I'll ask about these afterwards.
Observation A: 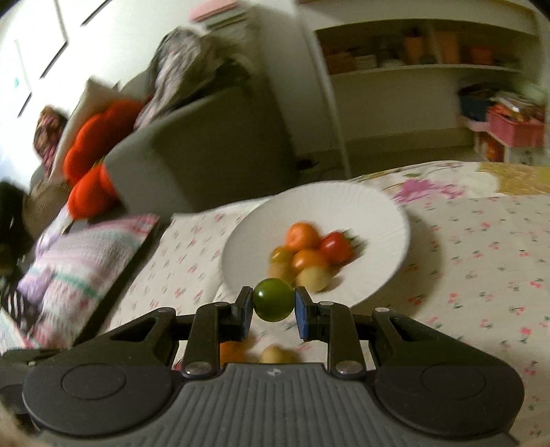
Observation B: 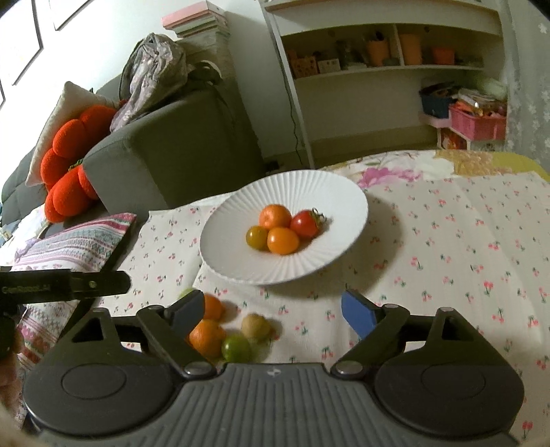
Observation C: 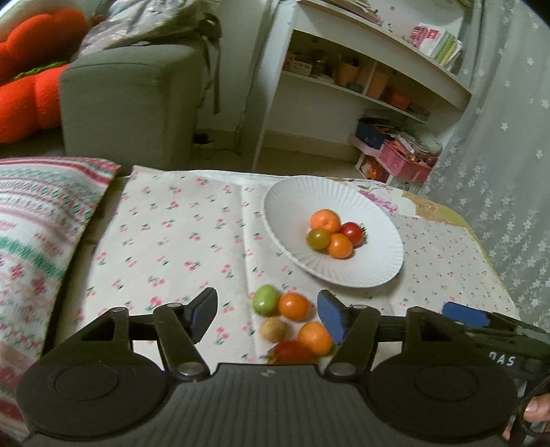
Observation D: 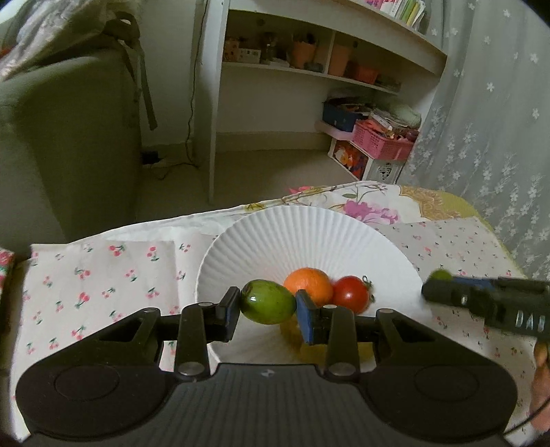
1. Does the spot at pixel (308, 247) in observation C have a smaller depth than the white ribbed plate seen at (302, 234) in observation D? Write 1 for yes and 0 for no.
0
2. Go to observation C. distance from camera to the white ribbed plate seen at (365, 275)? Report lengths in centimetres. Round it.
30 cm
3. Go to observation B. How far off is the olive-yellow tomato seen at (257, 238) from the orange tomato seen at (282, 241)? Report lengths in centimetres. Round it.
3 cm
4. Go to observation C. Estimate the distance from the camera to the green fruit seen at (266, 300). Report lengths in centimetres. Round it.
26 cm
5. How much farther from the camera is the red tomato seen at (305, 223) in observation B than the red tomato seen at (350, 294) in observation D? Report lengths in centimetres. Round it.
9 cm
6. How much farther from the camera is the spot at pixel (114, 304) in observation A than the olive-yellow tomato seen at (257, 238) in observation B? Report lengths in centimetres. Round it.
6 cm
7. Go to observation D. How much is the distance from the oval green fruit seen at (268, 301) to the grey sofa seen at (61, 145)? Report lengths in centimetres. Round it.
27 cm
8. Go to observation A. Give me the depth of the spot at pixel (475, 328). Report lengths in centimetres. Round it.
16 cm
